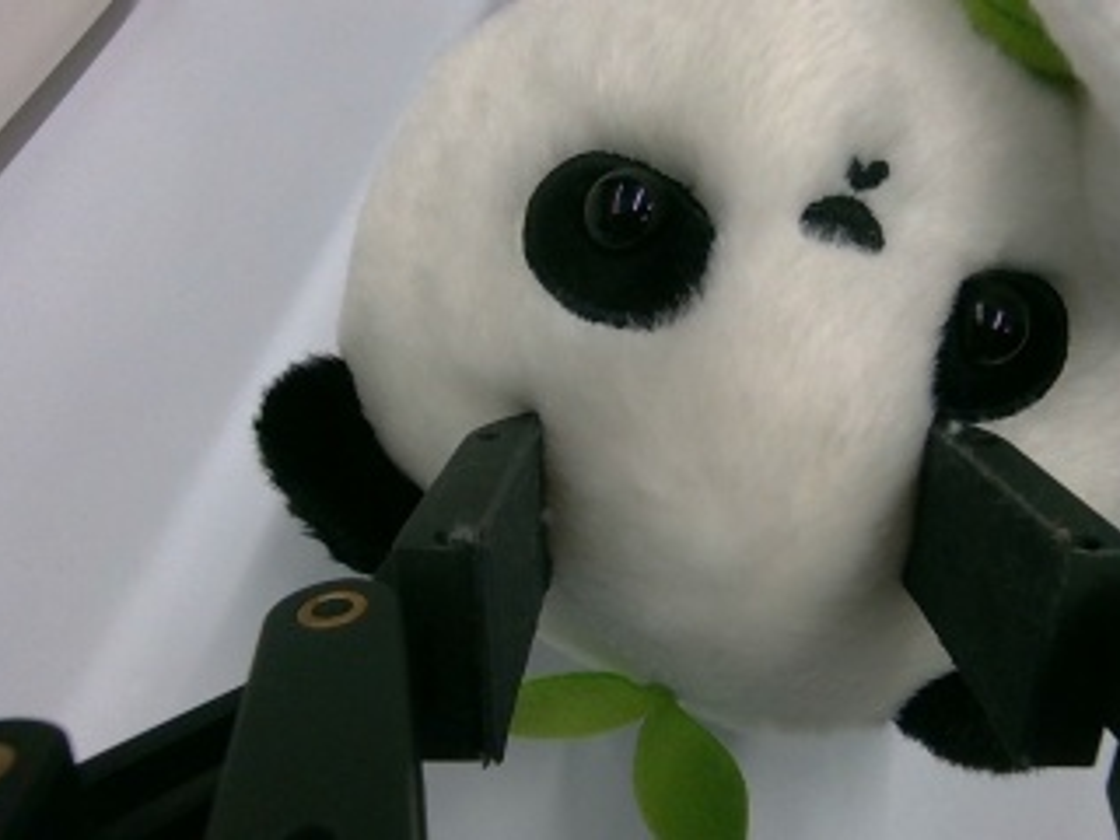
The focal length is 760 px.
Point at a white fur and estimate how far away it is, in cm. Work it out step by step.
Pixel: (736, 421)
Edges: (550, 488), (1032, 77)
Apparent size = sqrt((1032 - 550)^2 + (488 - 77)^2) = 633 px
True size ≈ 7.9 cm
Depth = focal length * true size / apparent size = 760 * 7.9 / 633 = 9.5 cm
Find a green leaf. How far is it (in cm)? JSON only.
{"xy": [572, 705], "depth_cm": 14.8}
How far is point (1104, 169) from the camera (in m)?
0.09
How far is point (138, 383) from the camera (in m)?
0.18
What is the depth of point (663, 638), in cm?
11.4
